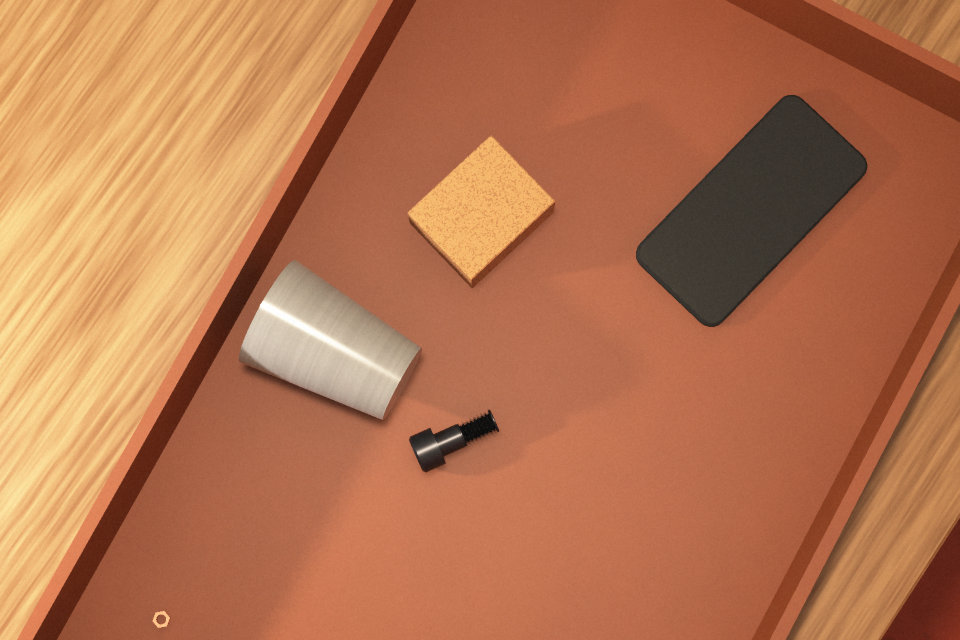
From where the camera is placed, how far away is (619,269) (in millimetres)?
1264

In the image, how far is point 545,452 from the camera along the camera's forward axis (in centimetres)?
125.0

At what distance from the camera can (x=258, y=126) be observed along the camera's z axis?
128.1cm

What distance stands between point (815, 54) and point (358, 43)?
302 millimetres

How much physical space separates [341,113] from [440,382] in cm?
18.2

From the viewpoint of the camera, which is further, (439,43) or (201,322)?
(439,43)

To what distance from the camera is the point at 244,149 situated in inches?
50.35

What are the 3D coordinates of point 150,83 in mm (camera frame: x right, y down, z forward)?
(-215, -154, 1285)

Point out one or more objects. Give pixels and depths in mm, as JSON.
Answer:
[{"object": "phone", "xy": [751, 210], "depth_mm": 1260}, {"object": "box", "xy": [481, 211], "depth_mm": 1228}]

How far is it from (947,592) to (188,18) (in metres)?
0.985

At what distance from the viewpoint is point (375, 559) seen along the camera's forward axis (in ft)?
4.076

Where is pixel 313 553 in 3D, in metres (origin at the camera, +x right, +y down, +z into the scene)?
(-0.105, 0.148, 1.243)

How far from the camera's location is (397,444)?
1.251 meters

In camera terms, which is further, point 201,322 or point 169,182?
point 169,182

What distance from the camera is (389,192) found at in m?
1.272

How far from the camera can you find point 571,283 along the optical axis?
1.263m

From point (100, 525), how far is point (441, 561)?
0.702ft
